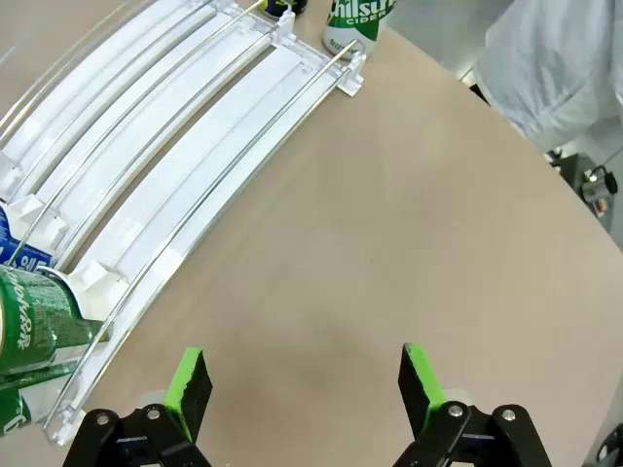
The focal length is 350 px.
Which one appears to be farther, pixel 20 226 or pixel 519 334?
pixel 519 334

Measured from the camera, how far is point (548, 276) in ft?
0.811

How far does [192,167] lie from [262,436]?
0.209 meters

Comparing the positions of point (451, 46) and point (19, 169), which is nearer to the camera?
point (19, 169)

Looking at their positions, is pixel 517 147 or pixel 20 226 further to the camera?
pixel 517 147

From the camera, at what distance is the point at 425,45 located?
137.1 cm

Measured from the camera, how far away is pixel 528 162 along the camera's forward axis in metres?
0.265

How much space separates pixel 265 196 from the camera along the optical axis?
10.23 inches

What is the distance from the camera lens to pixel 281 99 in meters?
0.273

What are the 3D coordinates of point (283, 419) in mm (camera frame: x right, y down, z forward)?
(-16, 124, 232)

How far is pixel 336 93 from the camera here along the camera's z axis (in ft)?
0.903

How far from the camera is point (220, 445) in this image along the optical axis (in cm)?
22.8

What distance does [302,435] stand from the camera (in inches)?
9.03

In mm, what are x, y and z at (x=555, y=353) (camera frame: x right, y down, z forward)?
(208, 91, 235)

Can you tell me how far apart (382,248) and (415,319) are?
5.7 cm

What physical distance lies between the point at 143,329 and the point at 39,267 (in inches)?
3.81

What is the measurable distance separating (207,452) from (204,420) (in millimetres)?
27
